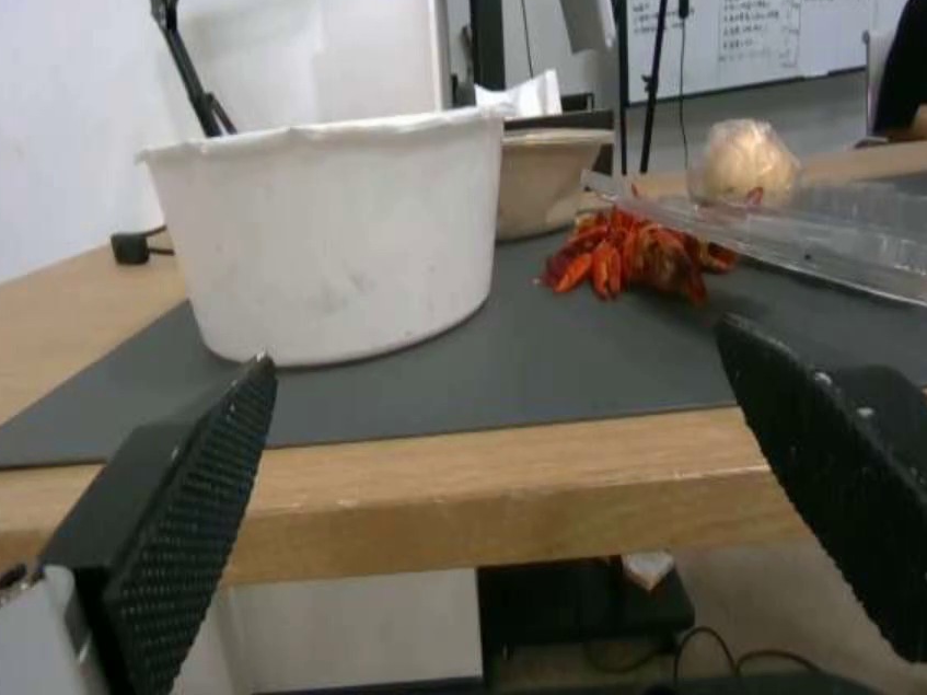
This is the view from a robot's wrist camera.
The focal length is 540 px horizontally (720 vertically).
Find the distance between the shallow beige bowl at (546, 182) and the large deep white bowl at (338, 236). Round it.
about 26 cm
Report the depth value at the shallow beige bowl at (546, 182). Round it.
about 47 cm
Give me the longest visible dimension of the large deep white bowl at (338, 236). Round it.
about 18 cm
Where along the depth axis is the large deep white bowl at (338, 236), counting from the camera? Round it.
about 26 cm
